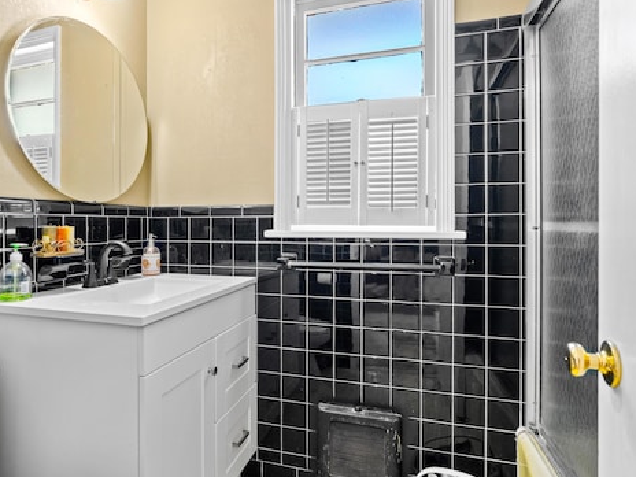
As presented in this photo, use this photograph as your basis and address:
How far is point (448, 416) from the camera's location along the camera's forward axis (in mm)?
1739

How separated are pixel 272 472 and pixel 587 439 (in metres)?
1.25

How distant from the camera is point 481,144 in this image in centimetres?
167

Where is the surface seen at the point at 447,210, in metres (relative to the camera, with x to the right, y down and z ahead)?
(0.50, -0.11, 1.72)

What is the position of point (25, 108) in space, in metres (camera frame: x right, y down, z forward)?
(-1.00, -0.44, 1.32)

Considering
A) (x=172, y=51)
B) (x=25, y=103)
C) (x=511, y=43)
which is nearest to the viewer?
(x=25, y=103)

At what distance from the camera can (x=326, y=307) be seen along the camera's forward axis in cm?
182

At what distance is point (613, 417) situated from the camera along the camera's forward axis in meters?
0.66

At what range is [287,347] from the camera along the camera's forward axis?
6.11 ft

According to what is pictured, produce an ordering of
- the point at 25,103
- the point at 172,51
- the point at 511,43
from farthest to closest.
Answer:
the point at 172,51 → the point at 511,43 → the point at 25,103

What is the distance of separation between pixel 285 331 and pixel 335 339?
218mm

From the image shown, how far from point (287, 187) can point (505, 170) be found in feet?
2.82

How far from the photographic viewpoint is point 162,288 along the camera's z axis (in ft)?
5.86

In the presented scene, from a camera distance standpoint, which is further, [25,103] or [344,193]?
[344,193]

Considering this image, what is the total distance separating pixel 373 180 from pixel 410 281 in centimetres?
44

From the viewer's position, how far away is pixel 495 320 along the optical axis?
66.5 inches

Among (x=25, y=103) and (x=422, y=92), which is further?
(x=422, y=92)

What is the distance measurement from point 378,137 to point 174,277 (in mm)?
1088

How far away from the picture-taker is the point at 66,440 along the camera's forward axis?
3.68 feet

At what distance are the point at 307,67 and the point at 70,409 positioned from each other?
1.63 meters

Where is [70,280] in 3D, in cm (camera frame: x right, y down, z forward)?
(-96, 16, 154)

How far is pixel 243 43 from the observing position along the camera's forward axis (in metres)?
1.86
